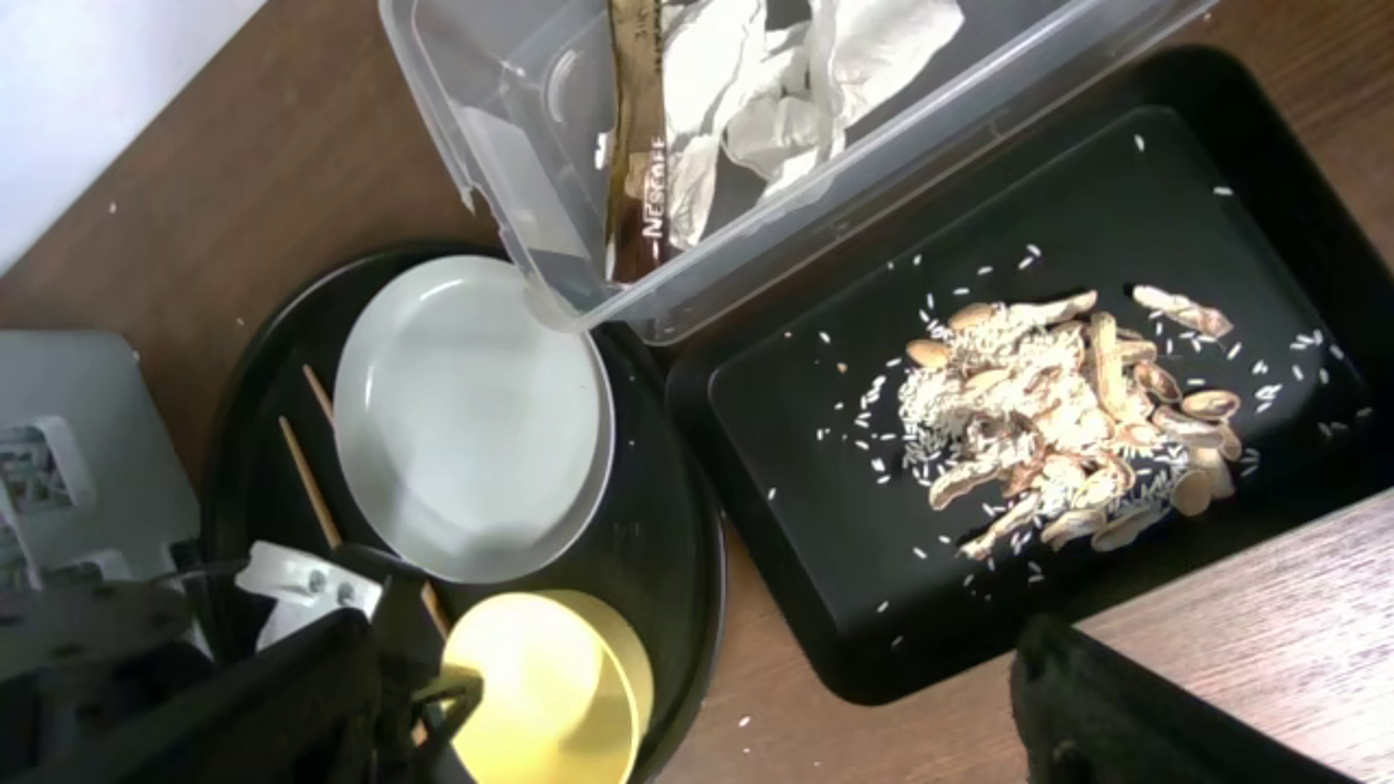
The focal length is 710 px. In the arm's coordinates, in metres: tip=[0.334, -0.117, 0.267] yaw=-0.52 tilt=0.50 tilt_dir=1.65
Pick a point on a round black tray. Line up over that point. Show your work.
Round black tray: at (645, 562)
Going straight down, the gripper lands at: (854, 451)
Gap right in the image ≈ -0.111 m
Gap up in the image ≈ -0.066 m
Image right, in the arm's axes = (cos(yaw), sin(yaw)) = (cos(-0.52), sin(-0.52)) = (0.868, -0.497)
Image up, in the arm's axes = (-sin(yaw), cos(yaw)) = (0.497, 0.868)
Move = gap right × image right + gap up × image up = -0.111 × (0.868, -0.497) + (-0.066) × (0.497, 0.868) = (-0.129, -0.002) m
New position = tip + move = (0.334, -0.117) + (-0.129, -0.002) = (0.205, -0.119) m
Length of the move = √((-0.129)² + (-0.002)²) = 0.129 m
Lined up before moving (within 0.02 m)? 0.129 ≥ 0.02, so no
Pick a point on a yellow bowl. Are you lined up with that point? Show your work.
Yellow bowl: at (549, 645)
Going straight down, the gripper lands at: (854, 451)
Gap right in the image ≈ -0.170 m
Gap up in the image ≈ -0.119 m
Image right, in the arm's axes = (cos(yaw), sin(yaw)) = (cos(-0.52), sin(-0.52)) = (0.868, -0.497)
Image up, in the arm's axes = (-sin(yaw), cos(yaw)) = (0.497, 0.868)
Move = gap right × image right + gap up × image up = -0.170 × (0.868, -0.497) + (-0.119) × (0.497, 0.868) = (-0.207, -0.019) m
New position = tip + move = (0.334, -0.117) + (-0.207, -0.019) = (0.127, -0.136) m
Length of the move = √((-0.207)² + (-0.019)²) = 0.208 m
Lined up (within 0.02 m)? 0.208 ≥ 0.02, so no
